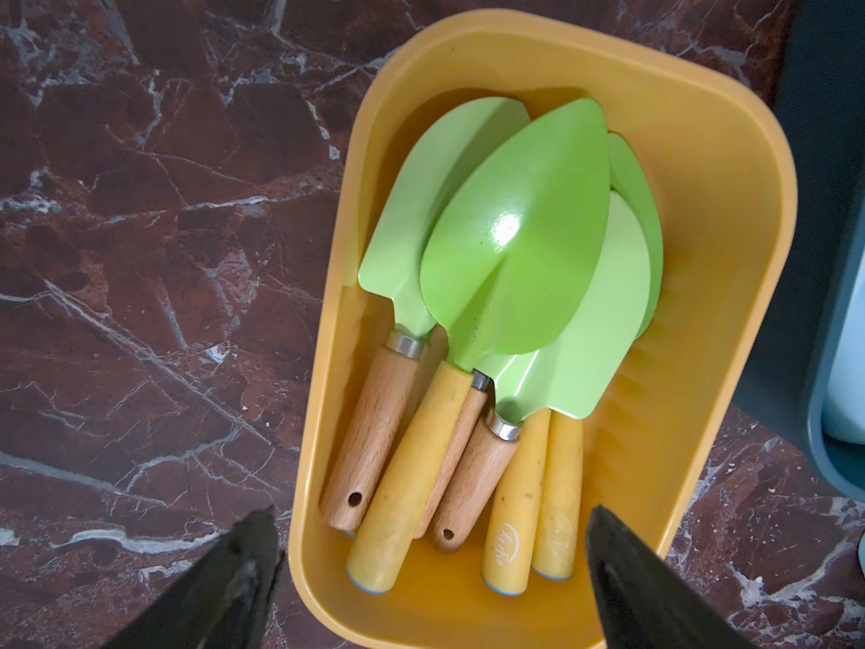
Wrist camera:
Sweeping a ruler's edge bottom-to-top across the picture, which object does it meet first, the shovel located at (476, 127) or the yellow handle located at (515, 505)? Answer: The yellow handle
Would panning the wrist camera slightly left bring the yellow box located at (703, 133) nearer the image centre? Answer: No
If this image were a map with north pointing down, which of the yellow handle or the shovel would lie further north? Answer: The yellow handle
